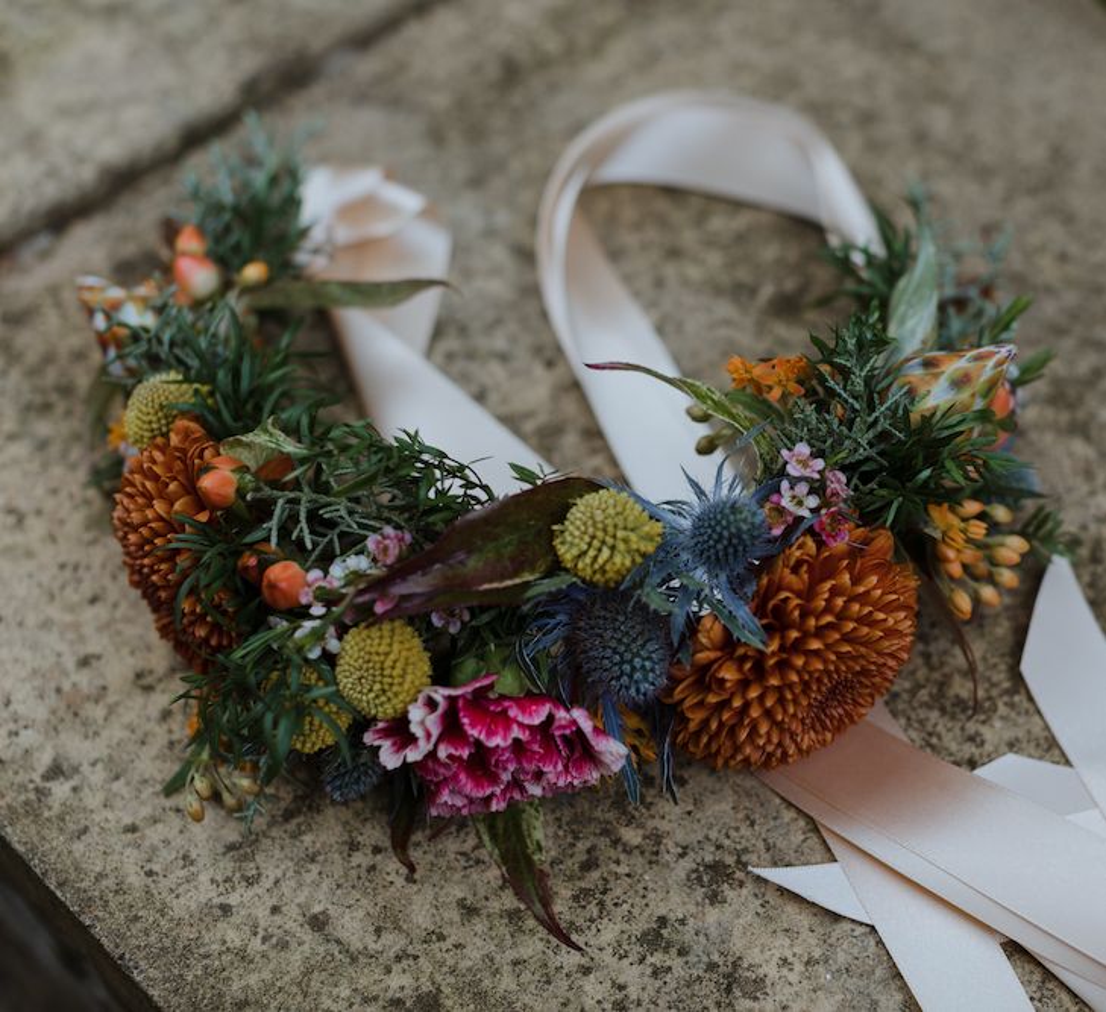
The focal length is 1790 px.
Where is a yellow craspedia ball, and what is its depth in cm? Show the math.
Pixel: (606, 537)
Edges: (557, 557), (653, 519)
Size in pixels = √((653 - 557)² + (557 - 519)²) = 103 px
Actual size ≈ 2.1 cm
Distance from the camera = focal length × actual size / size in pixels = 1790 × 2.1 / 103 = 36.5 cm
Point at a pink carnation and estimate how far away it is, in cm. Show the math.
Pixel: (495, 748)
Edges: (364, 739), (625, 754)
Size in pixels = √((625 - 364)² + (754 - 739)²) = 261 px
Actual size ≈ 5.2 cm
Distance from the camera = focal length × actual size / size in pixels = 1790 × 5.2 / 261 = 35.7 cm
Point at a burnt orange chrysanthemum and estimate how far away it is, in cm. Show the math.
Pixel: (160, 525)
Edges: (160, 437), (196, 668)
Size in pixels = √((196 - 160)² + (668 - 437)²) = 234 px
Actual size ≈ 4.9 cm
Distance from the camera = focal length × actual size / size in pixels = 1790 × 4.9 / 234 = 37.5 cm
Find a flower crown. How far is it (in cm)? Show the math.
Pixel: (549, 571)
Edges: (125, 540), (1058, 533)
Size in pixels = √((1058 - 125)² + (540 - 533)²) = 933 px
Actual size ≈ 19.5 cm
Distance from the camera = focal length × actual size / size in pixels = 1790 × 19.5 / 933 = 37.4 cm
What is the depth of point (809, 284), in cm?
49.3
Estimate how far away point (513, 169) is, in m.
0.521
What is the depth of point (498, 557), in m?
0.357
